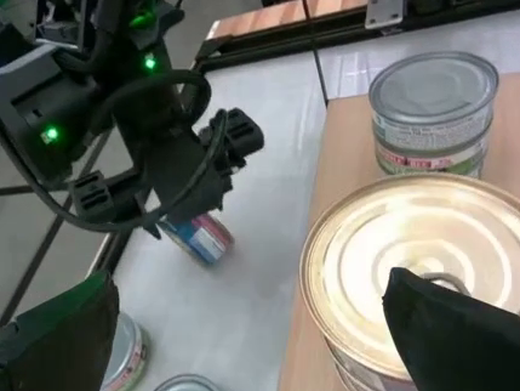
[request] Robot, is the top tin near (433, 224) under 5 cm from your finger tips?
[reply] no
[request] What is the two-direction offset between the gripper axis and the silver-lidded tin near (433, 91)? (Unit: cm) Roughly is fine. Use a full sentence.
[reply] Along its own axes, the gripper should go toward the silver-lidded tin near (433, 91) by 15 cm to the right and 5 cm up.
[request] how far till the fingertips are even with the silver-lidded tin near (433, 91)
(Unit: cm) Roughly is fine. Use a full sentence.
[reply] The silver-lidded tin near (433, 91) lies ahead of the gripper tips, along the gripper axis, by 21 cm.
